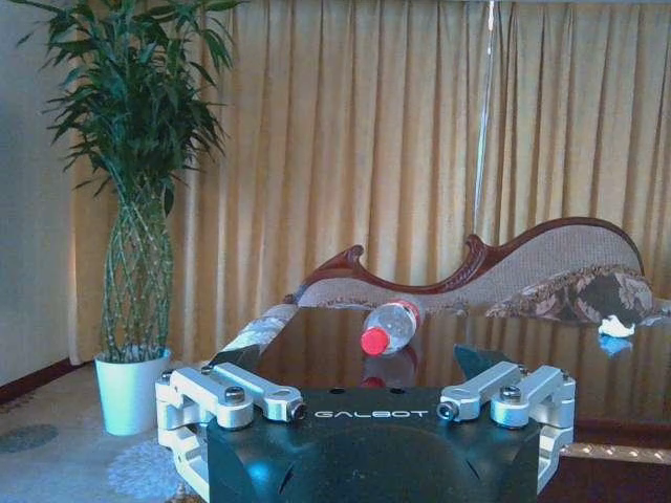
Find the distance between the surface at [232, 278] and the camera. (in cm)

~257.6 centimeters

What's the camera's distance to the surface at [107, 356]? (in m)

~1.868 meters

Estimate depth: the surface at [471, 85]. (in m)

~2.440 meters

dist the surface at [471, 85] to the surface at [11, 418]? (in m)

~3.008 meters

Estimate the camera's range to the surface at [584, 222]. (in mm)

~1920 millimeters

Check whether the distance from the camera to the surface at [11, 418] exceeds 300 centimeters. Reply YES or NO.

NO

